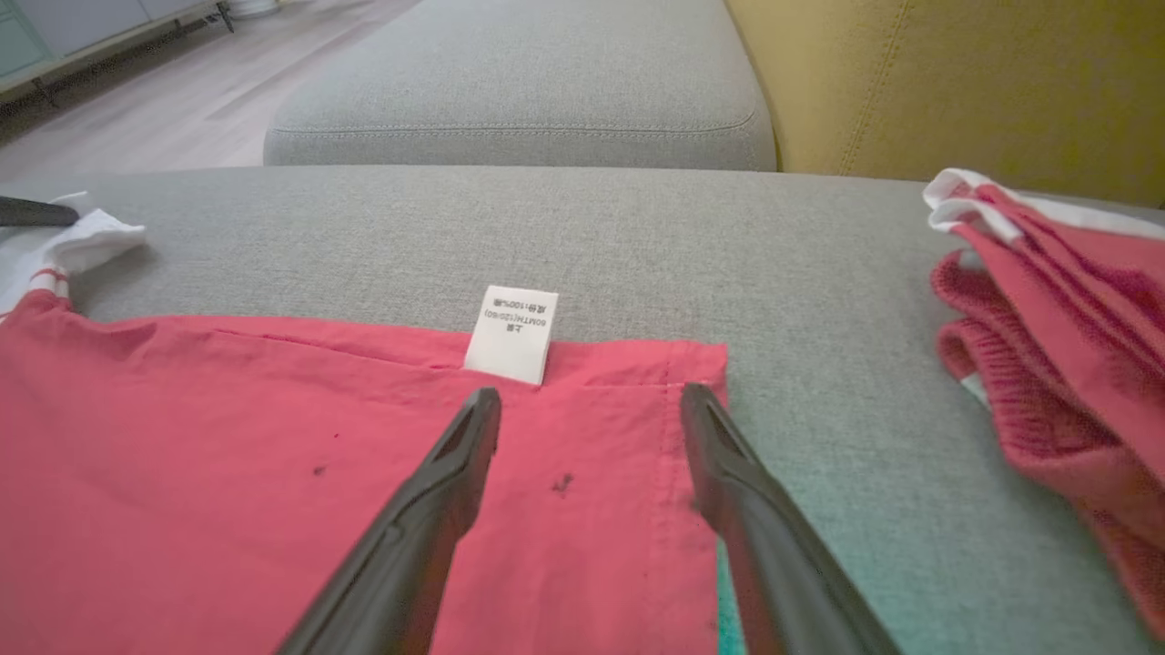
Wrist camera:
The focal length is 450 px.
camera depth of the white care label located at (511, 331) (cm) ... 15
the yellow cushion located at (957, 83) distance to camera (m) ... 0.31
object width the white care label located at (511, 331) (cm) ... 3
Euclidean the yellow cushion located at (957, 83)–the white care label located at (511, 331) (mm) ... 381
